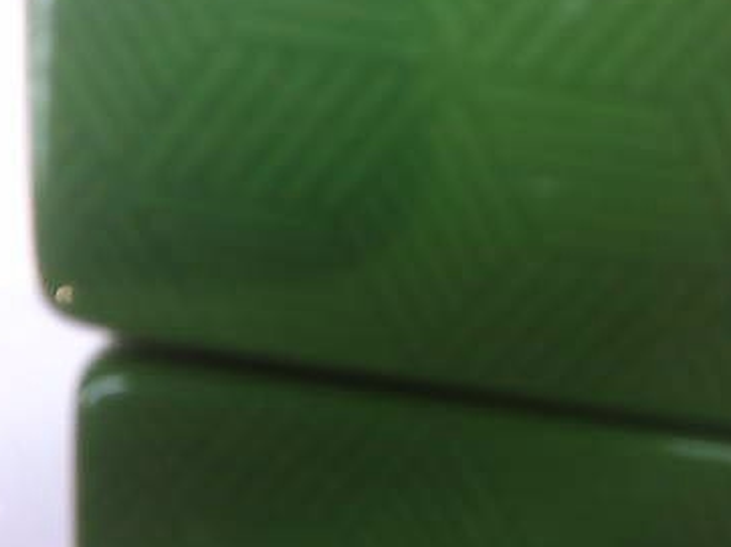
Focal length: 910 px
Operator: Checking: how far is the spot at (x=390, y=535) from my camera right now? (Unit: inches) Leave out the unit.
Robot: 2.1
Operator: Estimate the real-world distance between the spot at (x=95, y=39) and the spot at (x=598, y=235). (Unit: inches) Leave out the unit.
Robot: 1.0
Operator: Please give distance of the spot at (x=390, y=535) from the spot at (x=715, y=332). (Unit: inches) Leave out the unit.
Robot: 0.9
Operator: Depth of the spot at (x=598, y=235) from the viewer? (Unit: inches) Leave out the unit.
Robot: 1.8
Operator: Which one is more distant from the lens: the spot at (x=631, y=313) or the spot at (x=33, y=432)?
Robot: spot at (x=33, y=432)
